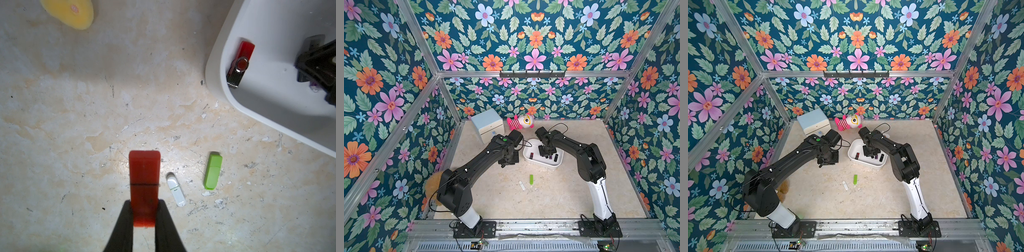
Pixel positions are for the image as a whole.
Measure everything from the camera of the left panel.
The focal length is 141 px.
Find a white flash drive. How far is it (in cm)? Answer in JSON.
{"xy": [176, 189], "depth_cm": 23.5}
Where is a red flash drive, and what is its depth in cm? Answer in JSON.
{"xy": [144, 172], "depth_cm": 7.2}
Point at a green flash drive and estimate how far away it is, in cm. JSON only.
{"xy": [212, 171], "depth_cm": 22.8}
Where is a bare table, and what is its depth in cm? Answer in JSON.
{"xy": [60, 108], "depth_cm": 21.0}
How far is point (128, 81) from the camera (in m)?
0.20
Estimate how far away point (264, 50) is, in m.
0.20
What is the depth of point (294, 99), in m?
0.21
